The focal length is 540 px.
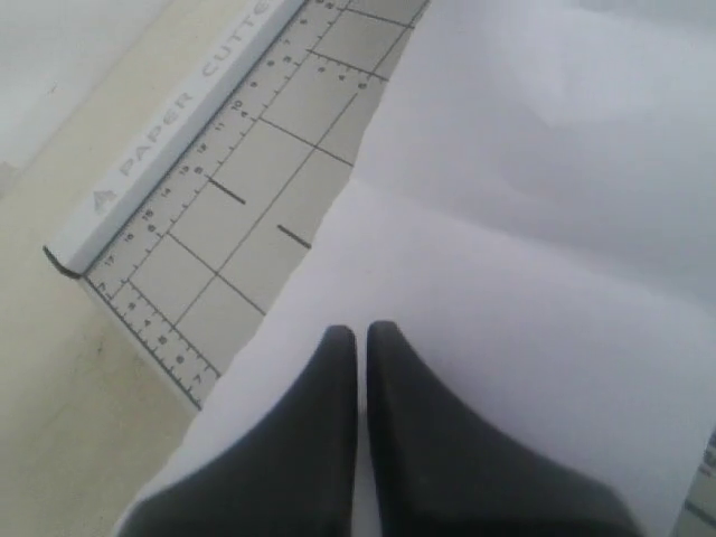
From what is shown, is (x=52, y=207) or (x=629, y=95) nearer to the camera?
(x=629, y=95)

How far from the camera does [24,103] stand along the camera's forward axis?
11.87 inches

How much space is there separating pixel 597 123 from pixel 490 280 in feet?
0.16

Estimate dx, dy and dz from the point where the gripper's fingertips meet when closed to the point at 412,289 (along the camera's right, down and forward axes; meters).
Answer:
(0.016, -0.017, 0.014)

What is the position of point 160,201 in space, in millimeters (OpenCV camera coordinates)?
(-67, -15, 191)

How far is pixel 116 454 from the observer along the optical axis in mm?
197

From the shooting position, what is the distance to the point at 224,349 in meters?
0.15

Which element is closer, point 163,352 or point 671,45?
point 671,45

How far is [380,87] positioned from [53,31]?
21.9 cm

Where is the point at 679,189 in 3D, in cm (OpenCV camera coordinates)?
(7.3, -1.2, 12.0)

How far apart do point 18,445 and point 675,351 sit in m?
0.23

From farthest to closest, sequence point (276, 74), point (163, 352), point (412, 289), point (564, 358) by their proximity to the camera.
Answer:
point (276, 74) > point (163, 352) > point (412, 289) > point (564, 358)

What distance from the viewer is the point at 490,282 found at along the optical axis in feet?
0.42

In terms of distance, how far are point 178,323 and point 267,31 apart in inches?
4.40

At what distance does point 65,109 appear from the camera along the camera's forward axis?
317mm

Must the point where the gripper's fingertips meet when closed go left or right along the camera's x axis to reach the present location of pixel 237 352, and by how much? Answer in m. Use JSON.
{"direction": "left", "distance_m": 0.031}

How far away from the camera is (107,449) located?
0.656 ft

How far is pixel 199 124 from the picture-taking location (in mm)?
197

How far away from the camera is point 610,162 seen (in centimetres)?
12.9

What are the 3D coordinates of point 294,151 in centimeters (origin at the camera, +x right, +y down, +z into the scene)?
(-1.8, -3.0, 17.6)

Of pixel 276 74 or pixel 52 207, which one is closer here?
pixel 276 74

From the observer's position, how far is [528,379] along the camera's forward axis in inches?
4.53

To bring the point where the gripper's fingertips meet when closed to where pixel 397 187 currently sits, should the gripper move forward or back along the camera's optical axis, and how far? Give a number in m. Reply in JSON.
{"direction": "forward", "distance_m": 0.031}

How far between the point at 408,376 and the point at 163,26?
0.944 ft

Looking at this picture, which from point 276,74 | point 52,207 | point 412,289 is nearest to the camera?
point 412,289

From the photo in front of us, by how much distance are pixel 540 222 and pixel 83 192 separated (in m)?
0.23

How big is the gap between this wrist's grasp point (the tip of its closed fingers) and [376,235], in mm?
41
